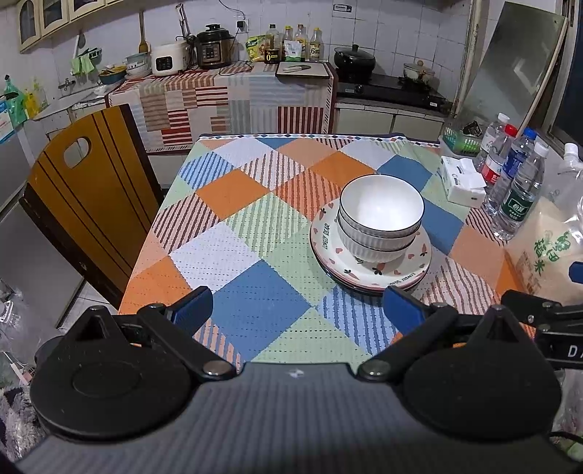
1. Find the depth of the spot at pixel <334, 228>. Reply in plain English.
I'd estimate 0.46 metres.
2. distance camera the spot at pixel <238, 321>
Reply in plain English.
Around 0.37 metres.
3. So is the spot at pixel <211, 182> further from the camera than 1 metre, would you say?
no
